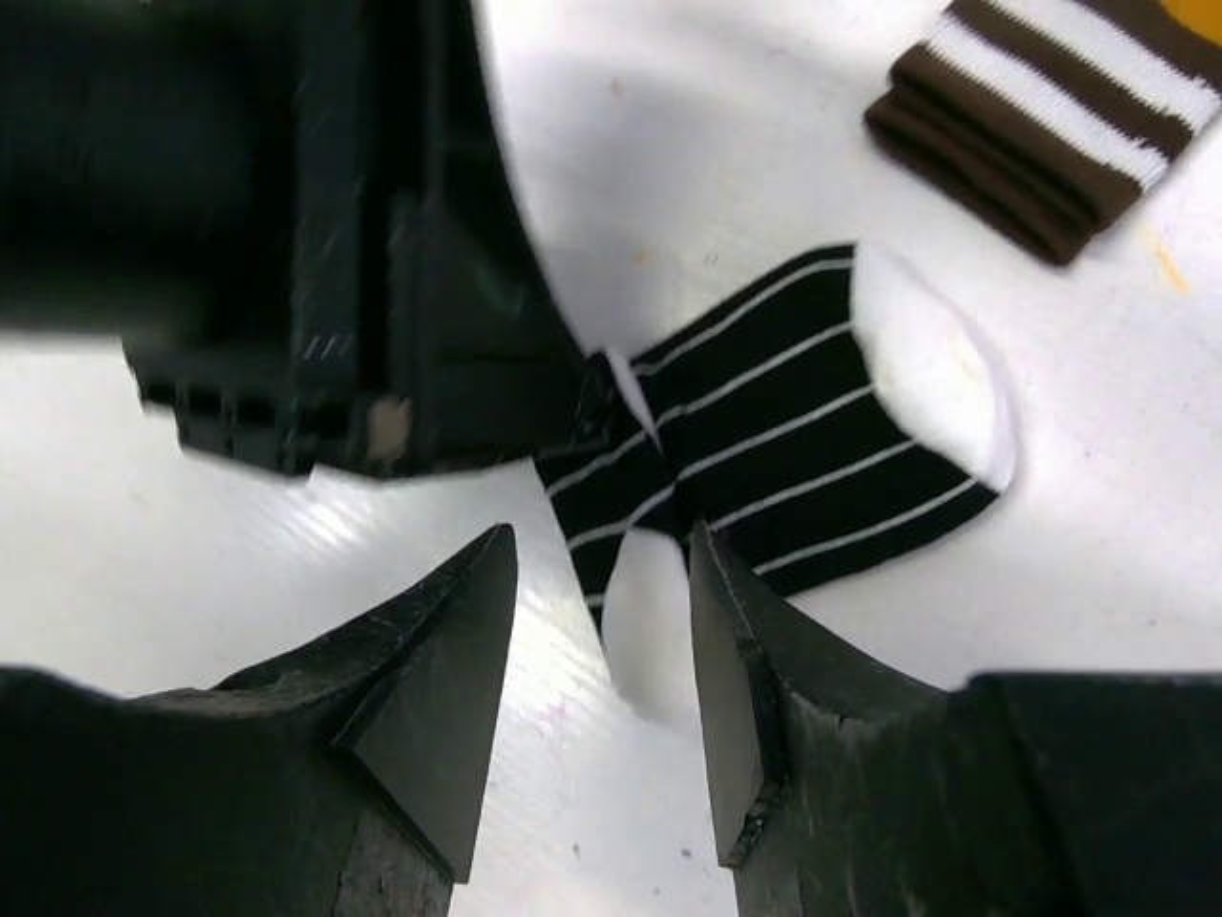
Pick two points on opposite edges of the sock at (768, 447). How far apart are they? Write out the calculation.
Physical size ≈ 12.2 cm
Endpoints: (572, 554), (973, 336)
Apparent size = √((973 − 572)² + (554 − 336)²) = 456 px
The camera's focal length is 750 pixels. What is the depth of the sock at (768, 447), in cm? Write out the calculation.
Distance = focal length × physical size ÷ apparent size = 750 × 12.2 ÷ 456 = 20.1 cm
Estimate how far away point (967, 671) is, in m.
0.194
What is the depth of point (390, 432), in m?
0.125
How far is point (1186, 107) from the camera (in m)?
0.191
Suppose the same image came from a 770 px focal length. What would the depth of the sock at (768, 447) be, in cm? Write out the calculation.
Distance = focal length × physical size ÷ apparent size = 770 × 12.2 ÷ 456 = 20.6 cm
